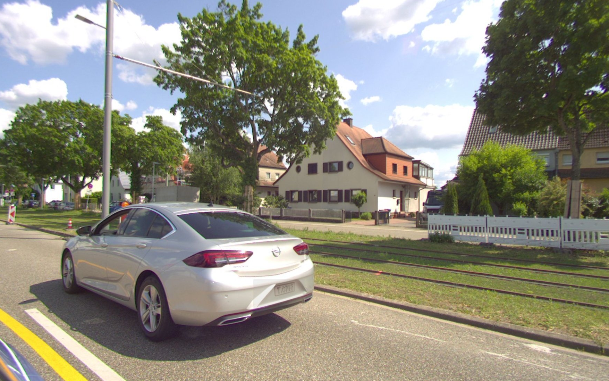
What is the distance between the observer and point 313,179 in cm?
3628

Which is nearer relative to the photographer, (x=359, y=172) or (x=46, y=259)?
(x=46, y=259)

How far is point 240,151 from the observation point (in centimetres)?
2261

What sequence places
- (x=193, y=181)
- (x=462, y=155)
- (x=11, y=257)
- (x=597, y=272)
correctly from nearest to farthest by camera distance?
(x=597, y=272), (x=11, y=257), (x=462, y=155), (x=193, y=181)

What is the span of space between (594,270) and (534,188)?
1464cm

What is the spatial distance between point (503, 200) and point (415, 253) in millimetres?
16601

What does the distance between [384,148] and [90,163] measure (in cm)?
3461

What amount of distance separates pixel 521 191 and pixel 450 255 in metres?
14.0

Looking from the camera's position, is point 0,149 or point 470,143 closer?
point 470,143

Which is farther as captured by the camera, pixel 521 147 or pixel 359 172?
pixel 359 172

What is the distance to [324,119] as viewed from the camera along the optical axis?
21422mm

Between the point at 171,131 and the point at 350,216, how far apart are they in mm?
18749

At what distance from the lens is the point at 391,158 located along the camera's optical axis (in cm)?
3391

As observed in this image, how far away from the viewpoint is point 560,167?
2661 cm

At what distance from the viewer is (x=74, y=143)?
40753 millimetres

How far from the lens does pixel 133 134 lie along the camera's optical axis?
3061cm

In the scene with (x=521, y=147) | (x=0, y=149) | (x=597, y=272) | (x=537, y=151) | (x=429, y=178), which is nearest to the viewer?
(x=597, y=272)

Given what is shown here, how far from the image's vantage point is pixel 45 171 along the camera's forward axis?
4243cm

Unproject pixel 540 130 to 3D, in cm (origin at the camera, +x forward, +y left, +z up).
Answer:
(1408, -932, 230)

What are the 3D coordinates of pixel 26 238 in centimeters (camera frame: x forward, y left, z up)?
(1437, 1190, -198)

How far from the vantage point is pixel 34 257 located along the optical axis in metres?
9.06

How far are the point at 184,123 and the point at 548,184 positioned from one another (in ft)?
78.5

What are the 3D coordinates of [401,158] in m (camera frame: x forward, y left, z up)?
(35.62, -9.85, 3.18)
